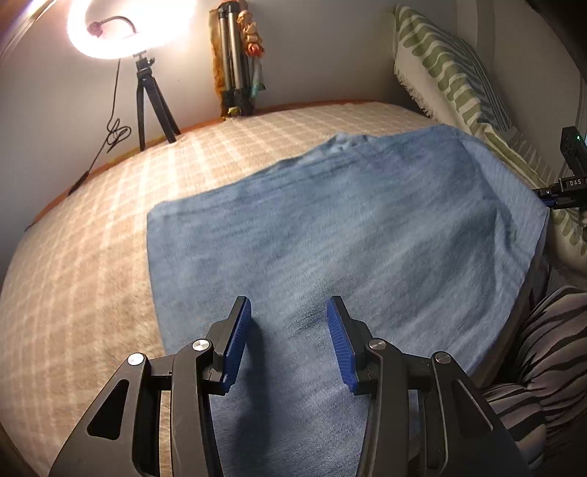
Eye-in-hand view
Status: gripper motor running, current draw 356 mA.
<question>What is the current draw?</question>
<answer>356 mA</answer>
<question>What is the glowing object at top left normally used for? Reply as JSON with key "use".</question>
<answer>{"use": "lighting"}</answer>
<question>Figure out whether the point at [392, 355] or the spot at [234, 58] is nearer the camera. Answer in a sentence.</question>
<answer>Looking at the spot at [234, 58] and the point at [392, 355], the camera sits closer to the point at [392, 355].</answer>
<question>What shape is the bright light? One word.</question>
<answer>Round</answer>
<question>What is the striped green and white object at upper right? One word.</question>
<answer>Pillow</answer>
